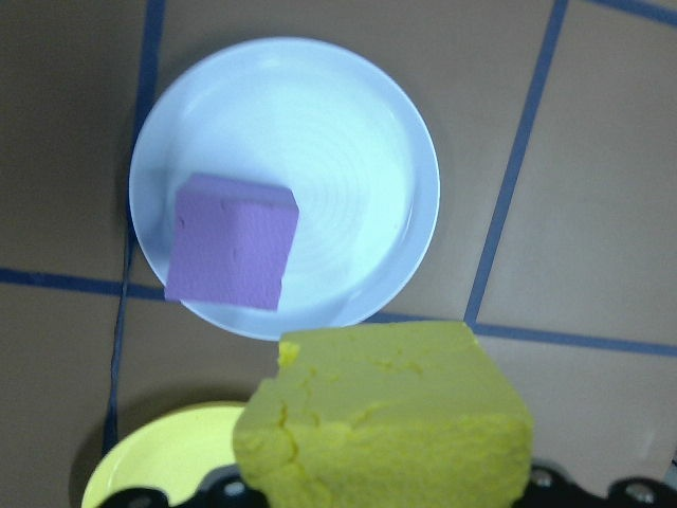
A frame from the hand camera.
Looking at this photo, what's the depth of the pale blue plate @ [413, 201]? Use a full sentence. -> The camera is separated from the pale blue plate @ [413, 201] by 33.9cm.
Check which of the surface at [266, 343] and the purple block @ [235, 241] is farther from the camera. Use a full sentence. -> In terms of distance to the camera, between the surface at [266, 343] and the purple block @ [235, 241] the larger belongs to the surface at [266, 343].
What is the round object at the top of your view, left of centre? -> A pale blue plate
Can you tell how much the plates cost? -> No, I can't tell their price.
Less than 4cm from the camera: is that where the surface at [382, 479] is? -> no
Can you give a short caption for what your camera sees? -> A gripper holds a yellow foam-like block near a pale blue plate with a purple block on it and a yellow dish.
From the viewpoint of this shot, is the surface at [394, 460] under 7cm away? -> no
